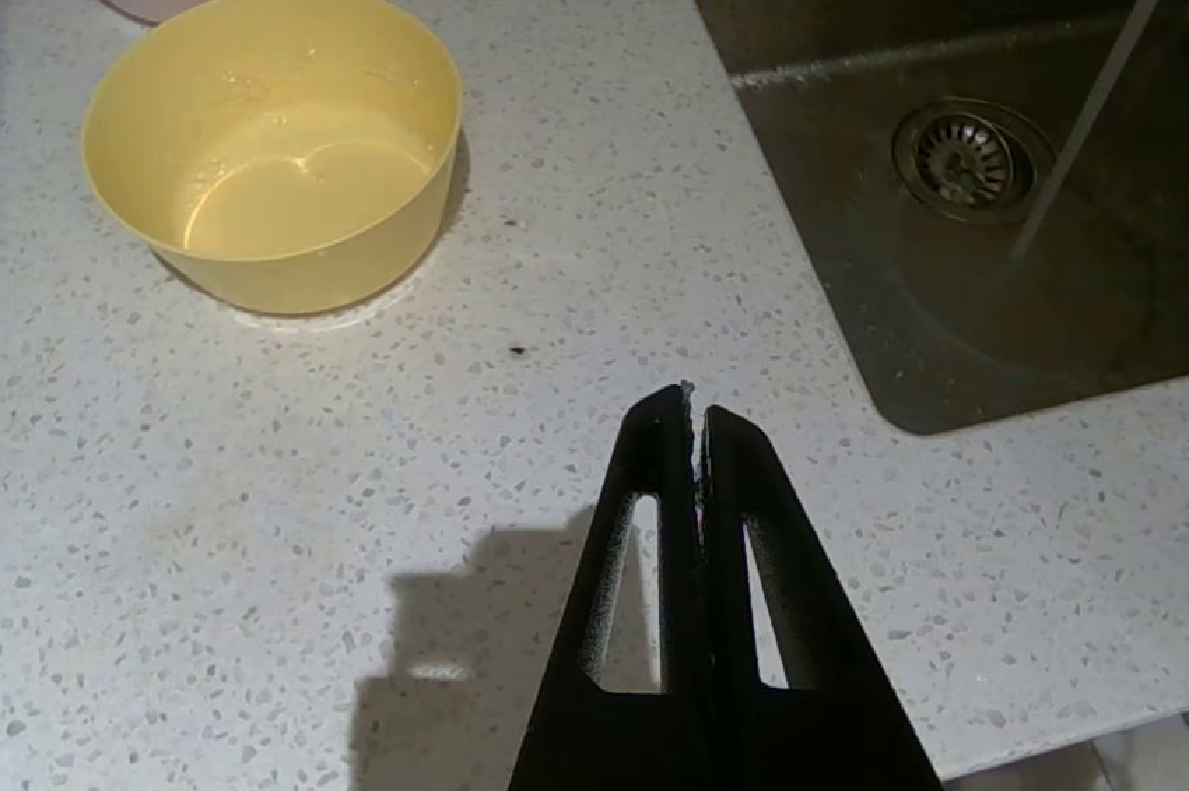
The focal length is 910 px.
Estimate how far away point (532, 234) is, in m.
0.341
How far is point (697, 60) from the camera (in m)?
0.385
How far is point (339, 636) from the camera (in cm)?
26.5
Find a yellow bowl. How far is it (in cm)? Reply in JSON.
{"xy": [274, 143], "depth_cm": 35.8}
